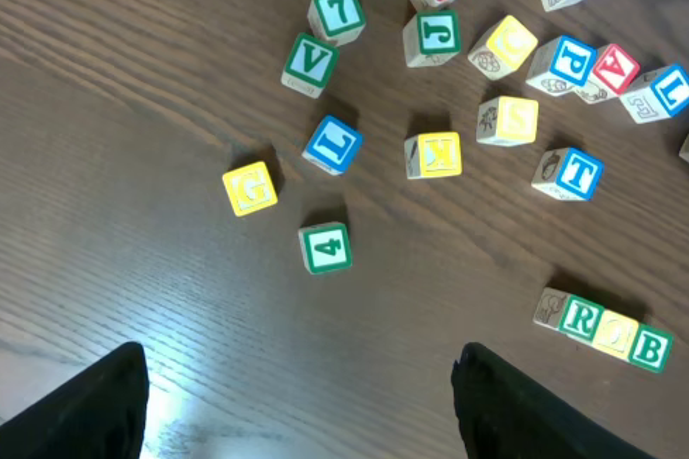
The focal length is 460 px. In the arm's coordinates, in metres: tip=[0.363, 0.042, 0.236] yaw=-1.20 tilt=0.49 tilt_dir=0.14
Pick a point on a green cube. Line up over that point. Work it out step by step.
Green cube: at (324, 241)
Spot straight below the gripper: (256, 258)
Gap right in the picture ~ 0.045 m
Gap up in the picture ~ 0.015 m
Picture right, in the arm's axes = (cos(yaw), sin(yaw)) = (cos(-1.20), sin(-1.20)) = (0.362, -0.932)
Picture up, in the arm's axes = (-sin(yaw), cos(yaw)) = (0.932, 0.362)
Move = gap right * picture right + gap up * picture up = 0.045 * (0.362, -0.932) + 0.015 * (0.932, 0.362) = (0.030, -0.037) m
New position = tip + move = (0.363, 0.042) + (0.030, -0.037) = (0.393, 0.005) m
Distance to move = sqrt(0.030**2 + (-0.037)**2) = 0.048 m
Lined up before moving (within 0.02 m)? 0.048 >= 0.02, so no
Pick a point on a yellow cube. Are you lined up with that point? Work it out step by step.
Yellow cube: at (248, 187)
Spot straight below the gripper: (256, 258)
Gap right in the picture ~ -0.006 m
Gap up in the picture ~ 0.051 m
Picture right, in the arm's axes = (cos(yaw), sin(yaw)) = (cos(-1.20), sin(-1.20)) = (0.362, -0.932)
Picture up, in the arm's axes = (-sin(yaw), cos(yaw)) = (0.932, 0.362)
Move = gap right * picture right + gap up * picture up = -0.006 * (0.362, -0.932) + 0.051 * (0.932, 0.362) = (0.045, 0.024) m
New position = tip + move = (0.363, 0.042) + (0.045, 0.024) = (0.408, 0.066) m
Distance to move = sqrt(0.045**2 + 0.024**2) = 0.051 m
Lined up (within 0.02 m)? 0.051 >= 0.02, so no
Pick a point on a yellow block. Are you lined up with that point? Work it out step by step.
Yellow block: at (619, 327)
Spot straight below the gripper: (256, 258)
Gap right in the picture ~ 0.267 m
Gap up in the picture ~ -0.049 m
Picture right, in the arm's axes = (cos(yaw), sin(yaw)) = (cos(-1.20), sin(-1.20)) = (0.362, -0.932)
Picture up, in the arm's axes = (-sin(yaw), cos(yaw)) = (0.932, 0.362)
Move = gap right * picture right + gap up * picture up = 0.267 * (0.362, -0.932) + (-0.049) * (0.932, 0.362) = (0.051, -0.267) m
New position = tip + move = (0.363, 0.042) + (0.051, -0.267) = (0.414, -0.225) m
Distance to move = sqrt(0.051**2 + (-0.267)**2) = 0.272 m
Lined up (within 0.02 m)? 0.272 >= 0.02, so no
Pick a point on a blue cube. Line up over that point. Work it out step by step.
Blue cube: at (333, 145)
Spot straight below the gripper: (256, 258)
Gap right in the picture ~ 0.050 m
Gap up in the picture ~ 0.080 m
Picture right, in the arm's axes = (cos(yaw), sin(yaw)) = (cos(-1.20), sin(-1.20)) = (0.362, -0.932)
Picture up, in the arm's axes = (-sin(yaw), cos(yaw)) = (0.932, 0.362)
Move = gap right * picture right + gap up * picture up = 0.050 * (0.362, -0.932) + 0.080 * (0.932, 0.362) = (0.093, -0.018) m
New position = tip + move = (0.363, 0.042) + (0.093, -0.018) = (0.456, 0.024) m
Distance to move = sqrt(0.093**2 + (-0.018)**2) = 0.095 m
Lined up before moving (within 0.02 m)? 0.095 >= 0.02, so no
